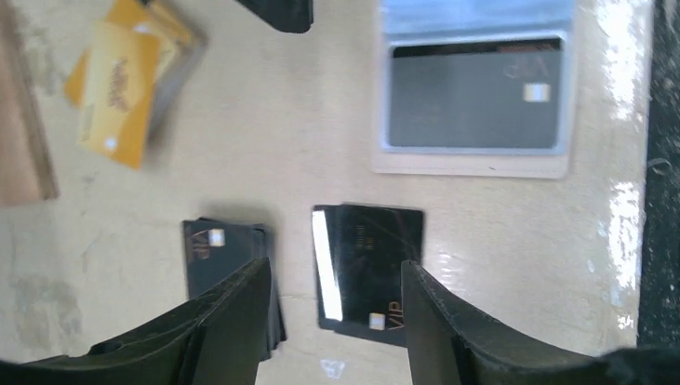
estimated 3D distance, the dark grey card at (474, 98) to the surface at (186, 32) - 7 inches.
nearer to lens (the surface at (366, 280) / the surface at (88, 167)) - The surface at (366, 280).
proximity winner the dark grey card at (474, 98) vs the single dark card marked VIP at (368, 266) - The dark grey card.
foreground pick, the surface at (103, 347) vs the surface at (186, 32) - The surface at (103, 347).
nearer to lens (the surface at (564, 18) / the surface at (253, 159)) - The surface at (564, 18).
